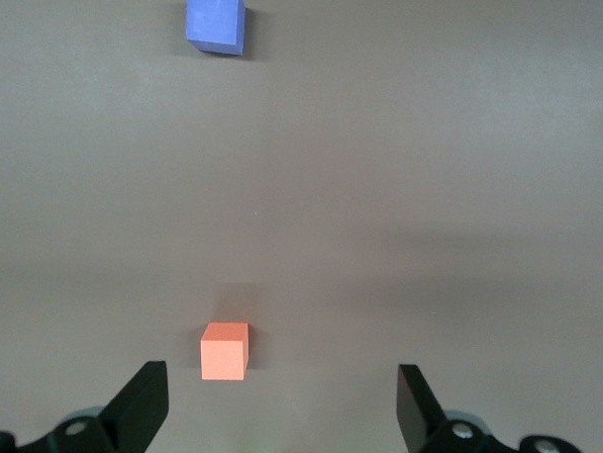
Which is the far one, point (544, 371) or point (262, 96)?
Answer: Looks like point (544, 371).
Need depth of point (130, 63) from the camera.
Answer: 525 millimetres or so.
I'd like the distance from the camera to point (326, 166).
Answer: I'd say 560 millimetres.
Using depth, how far is point (166, 225) from point (130, 63)?
Answer: It's about 225 millimetres.
